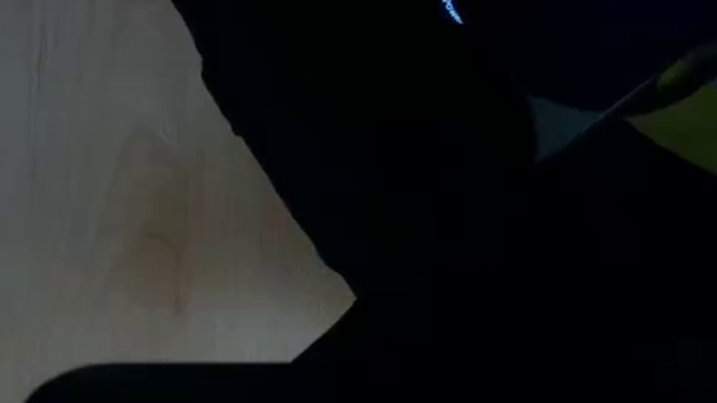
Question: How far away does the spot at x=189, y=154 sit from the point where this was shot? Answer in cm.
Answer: 15.4 cm

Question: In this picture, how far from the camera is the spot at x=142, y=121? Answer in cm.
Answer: 15.1 cm

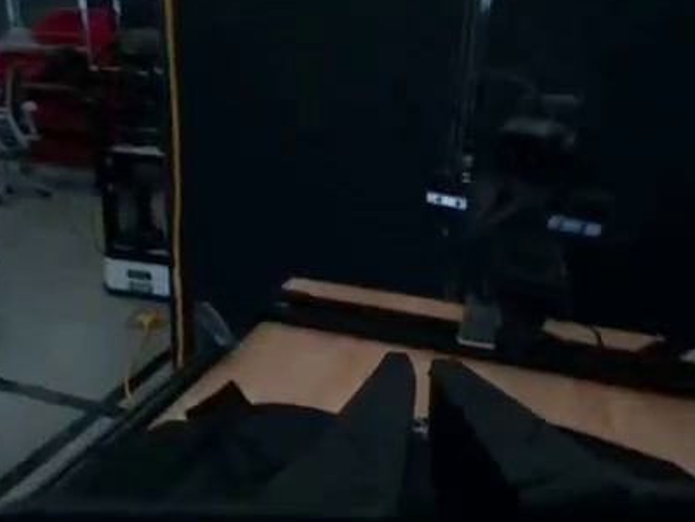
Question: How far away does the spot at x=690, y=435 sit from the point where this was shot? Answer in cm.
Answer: 61.1 cm

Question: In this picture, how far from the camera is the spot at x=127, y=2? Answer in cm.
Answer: 448.2 cm

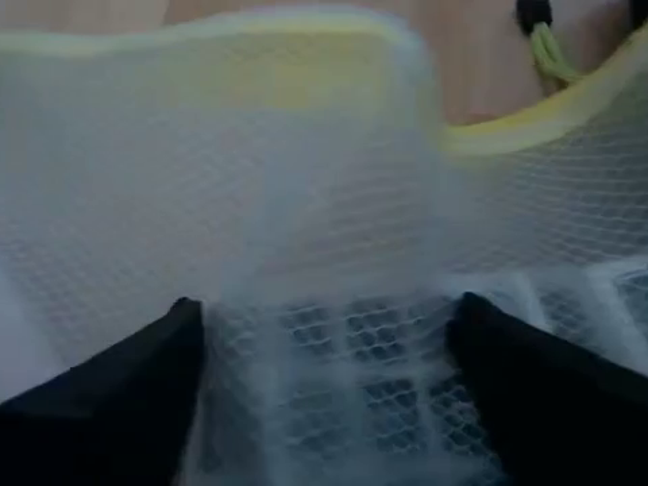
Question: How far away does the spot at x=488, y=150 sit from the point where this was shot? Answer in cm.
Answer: 13.4 cm

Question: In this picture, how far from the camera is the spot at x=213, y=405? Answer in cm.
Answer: 10.1 cm

